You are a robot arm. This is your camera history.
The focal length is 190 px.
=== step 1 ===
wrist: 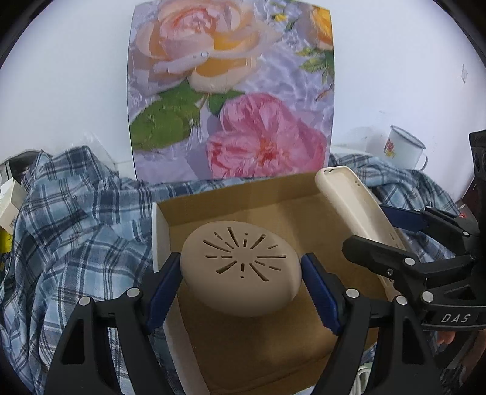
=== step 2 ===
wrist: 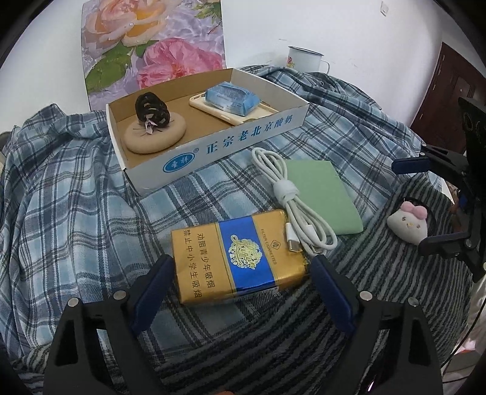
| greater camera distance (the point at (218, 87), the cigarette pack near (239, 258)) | point at (218, 87) |
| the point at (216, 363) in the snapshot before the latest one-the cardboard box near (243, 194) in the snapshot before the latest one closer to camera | point at (216, 363) in the snapshot before the latest one |
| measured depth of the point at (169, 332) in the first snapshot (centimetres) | 9.3 |
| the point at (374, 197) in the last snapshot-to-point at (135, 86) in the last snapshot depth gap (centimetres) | 8.6 |
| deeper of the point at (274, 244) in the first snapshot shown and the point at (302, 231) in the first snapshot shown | point at (302, 231) in the first snapshot shown |
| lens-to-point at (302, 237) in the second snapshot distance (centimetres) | 11.9 |
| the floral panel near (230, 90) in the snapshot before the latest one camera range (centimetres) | 20.8 |
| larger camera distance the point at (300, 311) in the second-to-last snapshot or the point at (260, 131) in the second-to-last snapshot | point at (260, 131) in the second-to-last snapshot |
